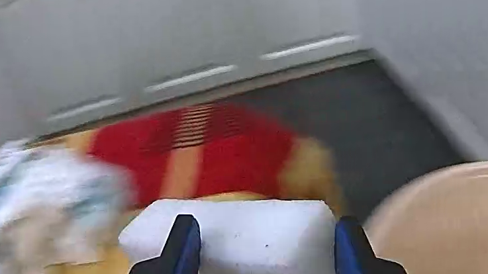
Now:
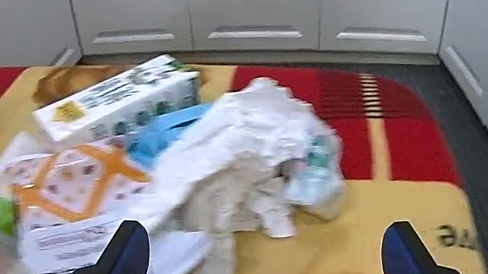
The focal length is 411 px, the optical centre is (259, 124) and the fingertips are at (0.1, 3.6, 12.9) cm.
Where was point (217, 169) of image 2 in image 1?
[10, 220]
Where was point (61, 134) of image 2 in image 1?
out of view
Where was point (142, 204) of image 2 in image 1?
out of view
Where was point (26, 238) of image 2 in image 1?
out of view
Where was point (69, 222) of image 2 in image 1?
out of view
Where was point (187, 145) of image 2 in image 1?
out of view
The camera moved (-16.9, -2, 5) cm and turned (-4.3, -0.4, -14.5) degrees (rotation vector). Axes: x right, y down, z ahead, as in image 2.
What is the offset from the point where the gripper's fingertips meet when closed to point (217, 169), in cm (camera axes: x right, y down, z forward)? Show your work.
Match in image 1: (10, 220)
Lens distortion: too large to triangulate
Depth by eye ≈ 20.9 cm
Right of the camera = (x − centre x) × depth / focal length = (217 − 259) × 20.9 / 411 = -2.1 cm
Down from the camera = (y − centre y) × depth / focal length = (169 − 124) × 20.9 / 411 = 2.3 cm
Offset = (right, down, depth) − fingertips = (-2.1, 2.3, 20.9) − (0.1, 3.6, 12.9) = (-2.2, -1.3, 8.0) cm
Between the fingers? no
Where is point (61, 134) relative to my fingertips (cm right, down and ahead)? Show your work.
Match in image 1: out of view, so can't triangulate
Depth by eye ≈ 24.6 cm
Right of the camera ≈ -12.9 cm
Down from the camera ≈ 0.6 cm
Offset = (right, down, depth) − fingertips = (-12.9, 0.6, 24.6) − (0.1, 3.6, 12.9) = (-13.0, -3.0, 11.7) cm
Between the fingers? no
